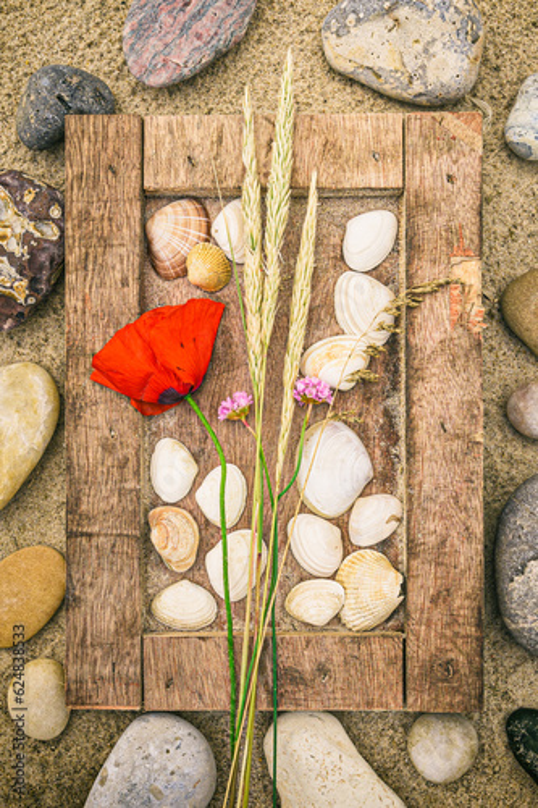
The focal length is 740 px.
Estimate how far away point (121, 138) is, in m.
0.376
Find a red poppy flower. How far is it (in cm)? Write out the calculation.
Position in the image: (160, 354)
Opposite edges: (110, 388), (223, 309)
Size in pixels = sqrt((223 - 110)^2 + (388 - 309)^2) = 138 px
Real size: about 6.7 cm
Distance from the camera = focal length * real size / size in pixels = 740 * 6.7 / 138 = 35.9 cm
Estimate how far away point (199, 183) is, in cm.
37.5
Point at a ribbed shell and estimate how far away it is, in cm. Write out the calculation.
Position in the image: (176, 236)
Opposite edges: (159, 273), (193, 199)
Size in pixels = sqrt((193 - 159)^2 + (273 - 199)^2) = 81 px
Real size: about 4.2 cm
Distance from the camera = focal length * real size / size in pixels = 740 * 4.2 / 81 = 38.4 cm
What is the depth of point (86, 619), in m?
0.376
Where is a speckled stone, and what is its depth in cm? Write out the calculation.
Position in the image: (58, 104)
Opposite edges: (16, 128), (100, 79)
Size in pixels = sqrt((100 - 16)^2 + (128 - 79)^2) = 97 px
Real size: about 5.2 cm
Distance from the camera = focal length * real size / size in pixels = 740 * 5.2 / 97 = 39.7 cm
